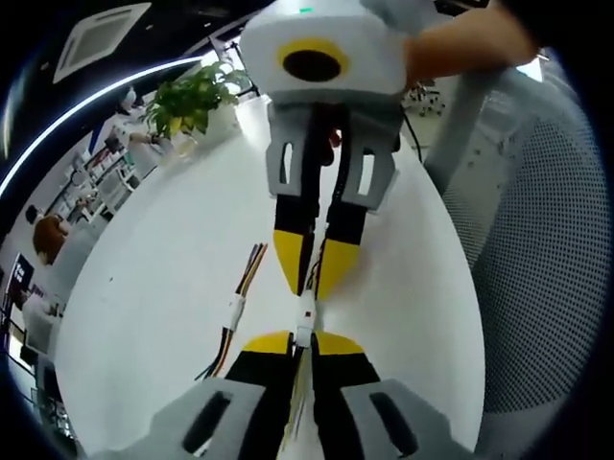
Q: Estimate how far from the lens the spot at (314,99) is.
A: 9.6 centimeters
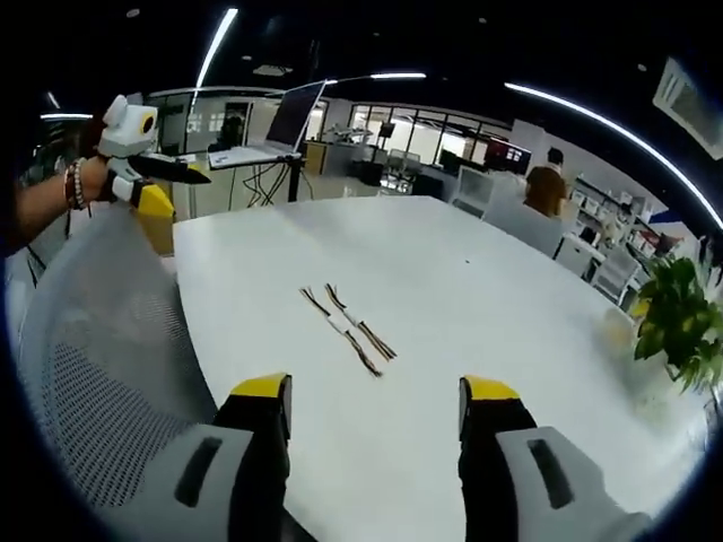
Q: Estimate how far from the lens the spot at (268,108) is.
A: 428.4 centimeters
